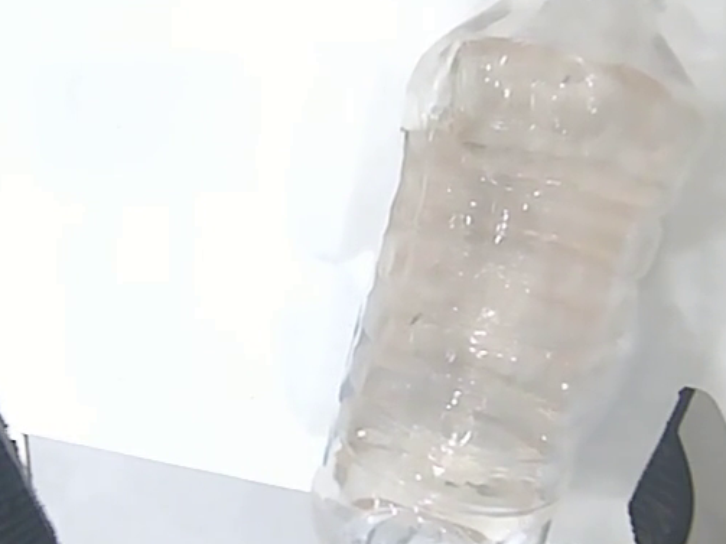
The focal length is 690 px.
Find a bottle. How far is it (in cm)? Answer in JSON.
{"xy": [556, 123], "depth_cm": 14.0}
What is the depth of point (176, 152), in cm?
21.5
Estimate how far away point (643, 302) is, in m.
0.20
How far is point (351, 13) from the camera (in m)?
0.19
